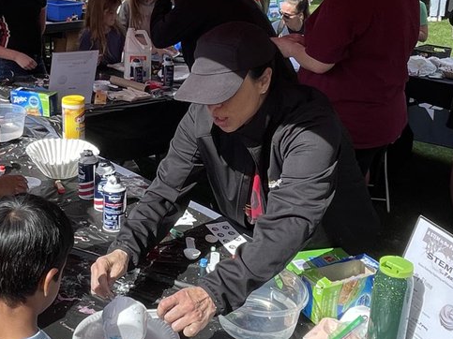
Question: What's the z-distance of the green insulated tumbler at (388,313) from the camera?
Answer: Approximately 1.47 meters.

Question: what is distance of the black baseball cap at (225,62) to the camera
Answer: It's 1.66 meters away.

Question: So how far is the cardboard box at (335,281) from the black baseball cap at (225,62)?
Answer: About 0.56 meters.

Question: Depth estimate for the cardboard box at (335,281), please.
Answer: 1.66 meters, roughly.

Question: The clear plastic bowl at (269,312) to the green insulated tumbler at (388,313), how far?
Answer: I'd say 0.27 meters.

Question: Under 3 meters from the camera, the clear plastic bowl at (269,312)?
Answer: yep

Question: Where along the depth axis is the surface at (393,296), counting from the camera?
Answer: Roughly 1.45 meters from the viewpoint.

Question: Check whether the distance from the camera to the surface at (397,279) exceeds 0.7 meters.
Answer: yep

